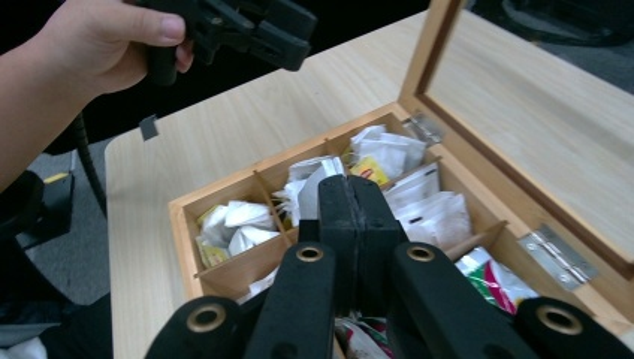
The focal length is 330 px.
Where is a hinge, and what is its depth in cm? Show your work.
Position in the image: (567, 265)
Opposite edges: (546, 269), (568, 247)
Span in the image = sqrt((568 - 546)^2 + (269 - 247)^2) = 31 px
Physical span ≈ 1.9 cm
Depth = focal length * physical span / span in the image = 330 * 1.9 / 31 = 20.2 cm
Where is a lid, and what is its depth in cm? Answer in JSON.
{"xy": [542, 115], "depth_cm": 37.0}
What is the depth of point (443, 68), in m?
0.447
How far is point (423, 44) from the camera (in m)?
0.267
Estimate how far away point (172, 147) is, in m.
0.434
